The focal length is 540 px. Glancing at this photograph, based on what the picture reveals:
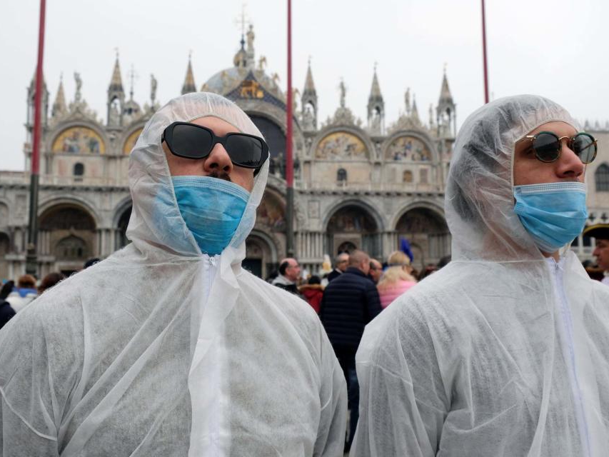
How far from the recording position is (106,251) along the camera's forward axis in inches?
1079

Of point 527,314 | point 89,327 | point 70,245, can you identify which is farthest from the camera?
point 70,245

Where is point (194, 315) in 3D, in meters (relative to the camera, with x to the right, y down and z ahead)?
(-0.36, 0.28, 1.76)

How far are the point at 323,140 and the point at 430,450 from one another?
29443 mm

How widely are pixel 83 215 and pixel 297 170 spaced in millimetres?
11783

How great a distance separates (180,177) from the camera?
186cm

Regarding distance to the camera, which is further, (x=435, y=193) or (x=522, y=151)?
(x=435, y=193)

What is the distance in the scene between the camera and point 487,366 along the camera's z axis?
6.26 feet

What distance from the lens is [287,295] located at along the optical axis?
7.00ft

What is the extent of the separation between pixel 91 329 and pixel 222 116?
0.88 m

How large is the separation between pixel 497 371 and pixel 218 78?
34033 millimetres

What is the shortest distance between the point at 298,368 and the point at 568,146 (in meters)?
1.35

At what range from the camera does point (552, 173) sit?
2102 mm

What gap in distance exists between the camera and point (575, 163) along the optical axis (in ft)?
6.84

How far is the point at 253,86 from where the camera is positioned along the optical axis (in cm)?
3001

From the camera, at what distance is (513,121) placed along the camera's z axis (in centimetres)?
215

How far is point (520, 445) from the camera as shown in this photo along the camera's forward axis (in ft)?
6.02

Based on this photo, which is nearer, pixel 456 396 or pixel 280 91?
pixel 456 396

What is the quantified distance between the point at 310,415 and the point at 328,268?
13564 mm

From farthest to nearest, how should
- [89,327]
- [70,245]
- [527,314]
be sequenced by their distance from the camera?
[70,245]
[527,314]
[89,327]

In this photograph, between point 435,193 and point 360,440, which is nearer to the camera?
point 360,440

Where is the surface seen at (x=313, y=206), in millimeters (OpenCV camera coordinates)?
(495, -1168, 29224)

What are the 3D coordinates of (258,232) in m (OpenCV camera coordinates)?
(-2.50, 0.21, 29.25)
